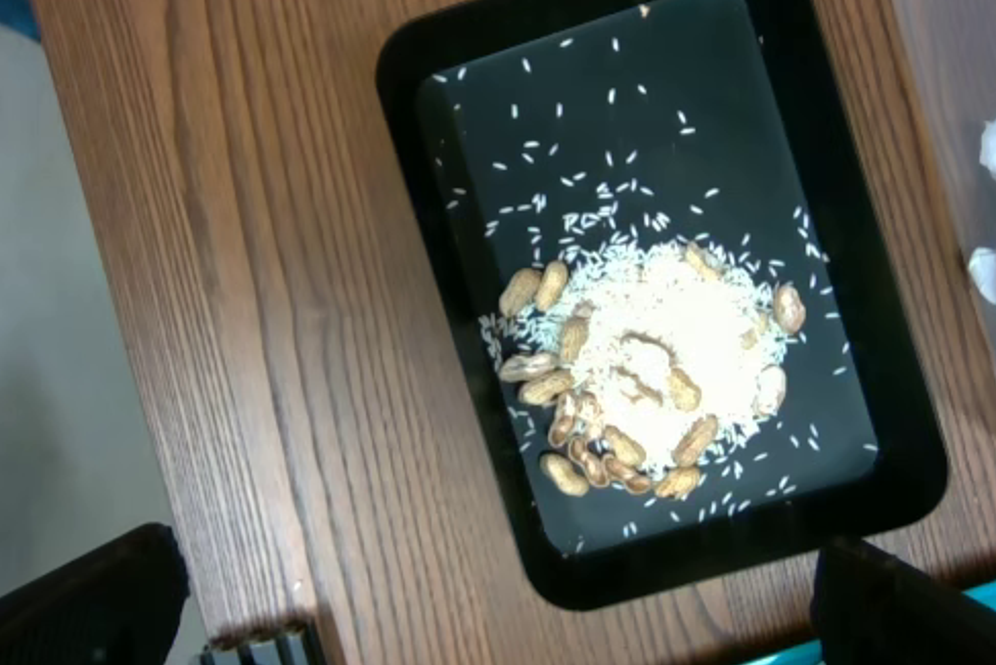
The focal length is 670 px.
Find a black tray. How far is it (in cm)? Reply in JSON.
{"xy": [718, 48], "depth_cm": 31.6}
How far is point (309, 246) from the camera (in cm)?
33.5
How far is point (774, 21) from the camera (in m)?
0.301
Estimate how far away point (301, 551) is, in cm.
34.1
